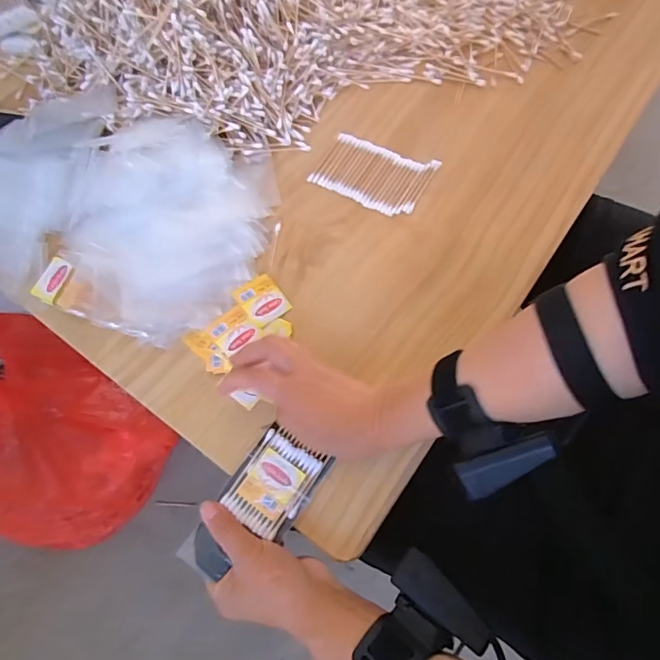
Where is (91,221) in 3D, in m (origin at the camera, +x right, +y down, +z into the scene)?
(-0.221, -0.100, 0.429)

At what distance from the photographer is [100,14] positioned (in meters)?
0.505

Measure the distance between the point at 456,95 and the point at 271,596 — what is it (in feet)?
1.742

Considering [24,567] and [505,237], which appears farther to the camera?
[24,567]

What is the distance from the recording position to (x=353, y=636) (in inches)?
11.18

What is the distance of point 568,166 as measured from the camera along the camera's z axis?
477mm

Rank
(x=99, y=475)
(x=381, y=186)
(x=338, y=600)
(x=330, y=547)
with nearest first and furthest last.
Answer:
(x=338, y=600) → (x=330, y=547) → (x=381, y=186) → (x=99, y=475)

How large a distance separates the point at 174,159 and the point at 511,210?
335 mm

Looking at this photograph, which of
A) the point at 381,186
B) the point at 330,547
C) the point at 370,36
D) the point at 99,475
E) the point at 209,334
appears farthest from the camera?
the point at 99,475

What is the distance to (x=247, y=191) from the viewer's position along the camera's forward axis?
1.463ft

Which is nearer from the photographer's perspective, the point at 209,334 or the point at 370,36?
the point at 209,334

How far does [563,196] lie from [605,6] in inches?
11.61

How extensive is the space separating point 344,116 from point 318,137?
4.0 cm

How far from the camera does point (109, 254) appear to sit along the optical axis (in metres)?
0.423

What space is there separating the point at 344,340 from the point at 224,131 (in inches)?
10.10

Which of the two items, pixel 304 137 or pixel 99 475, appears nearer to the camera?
pixel 304 137

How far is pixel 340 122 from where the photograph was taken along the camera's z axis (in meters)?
0.510

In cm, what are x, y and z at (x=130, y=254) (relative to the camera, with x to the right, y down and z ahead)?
(-18.2, -6.9, 42.1)

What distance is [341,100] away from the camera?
52.6cm

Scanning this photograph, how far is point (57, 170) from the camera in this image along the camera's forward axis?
1.532 ft

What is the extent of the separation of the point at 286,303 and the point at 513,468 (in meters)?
0.238

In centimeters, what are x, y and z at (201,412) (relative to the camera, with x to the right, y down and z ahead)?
(-11.2, 7.3, 39.8)

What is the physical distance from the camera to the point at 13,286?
454 mm
